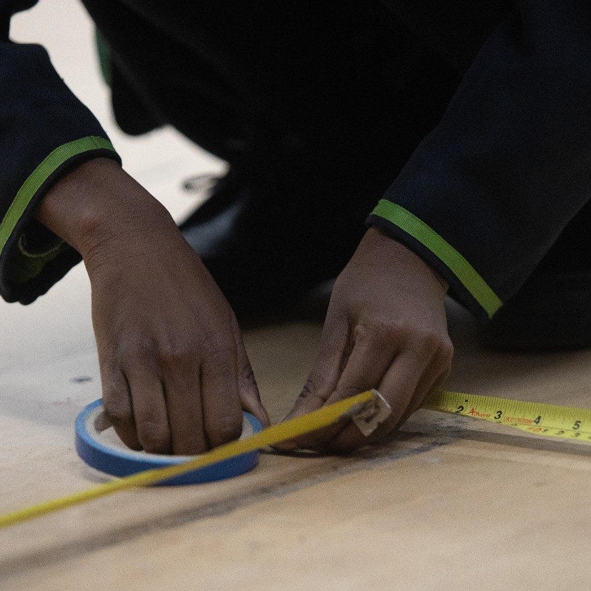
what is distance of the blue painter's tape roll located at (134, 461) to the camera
approx. 27.5 inches

